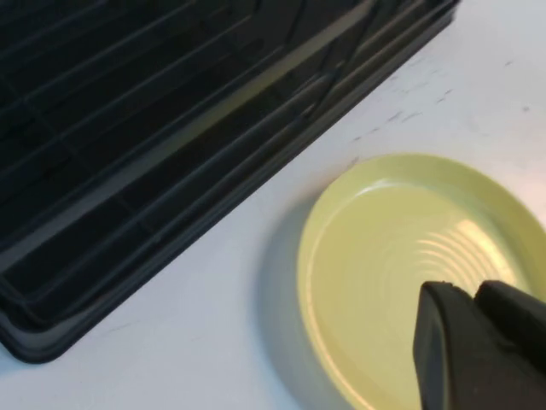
Prompt: What distance separates the spot at [368, 285] from the spot at [328, 226], in inches? Tell me briefly.
Response: Estimated: 1.9 inches.

Prompt: is the spot at [328, 226] nearer to camera compared to the spot at [42, 348]
(yes/no)
Response: no

Prompt: For the spot at [434, 318] and the spot at [17, 387], which is farther from the camera? Tell me briefly.
Response: Farther: the spot at [17, 387]

Prompt: which one is more distant the spot at [529, 360] or the spot at [490, 81]
Tell me briefly.
Response: Looks like the spot at [490, 81].

Prompt: What depth does the camera see the spot at [368, 285] at, in inches? Tell me briefly.
Response: Around 13.6 inches.

